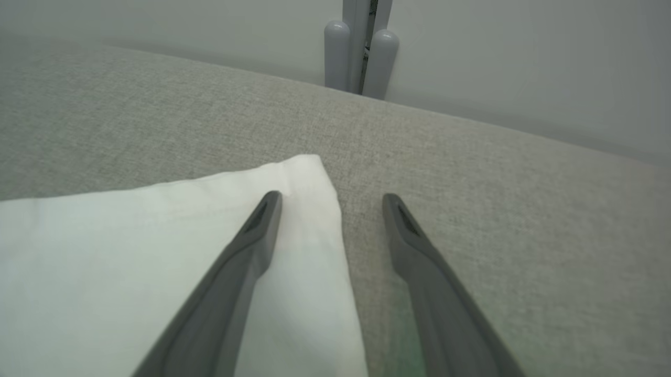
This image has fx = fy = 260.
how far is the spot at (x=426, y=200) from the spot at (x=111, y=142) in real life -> About 0.175 metres apart.
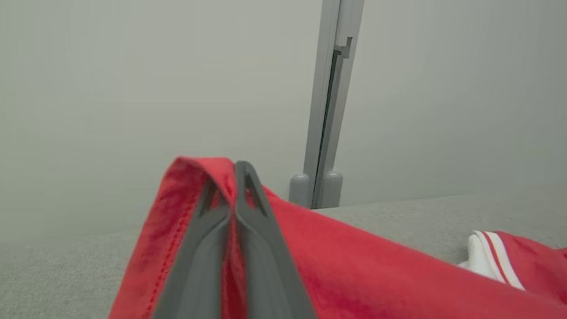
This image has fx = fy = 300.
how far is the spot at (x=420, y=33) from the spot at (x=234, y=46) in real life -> About 0.323 metres apart.
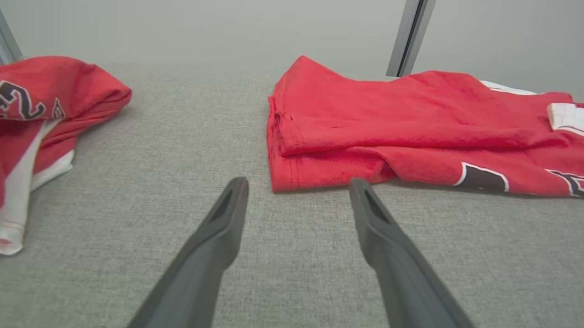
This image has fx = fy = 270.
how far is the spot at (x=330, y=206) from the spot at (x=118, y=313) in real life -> About 0.130 metres apart.
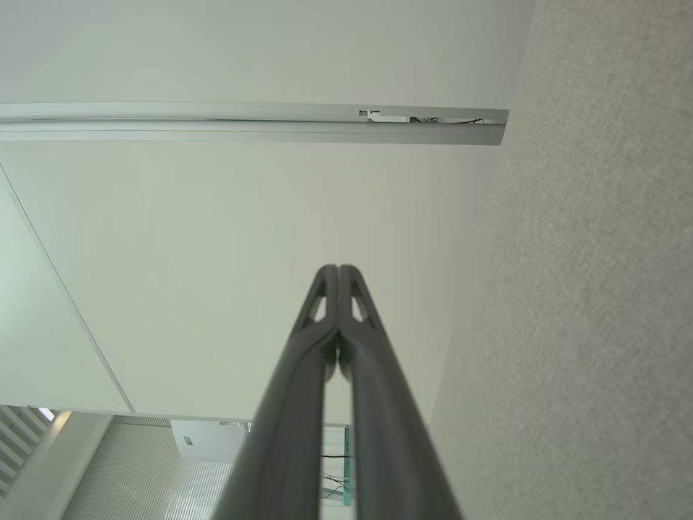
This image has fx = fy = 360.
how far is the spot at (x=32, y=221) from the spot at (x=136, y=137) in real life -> About 0.421 metres apart.
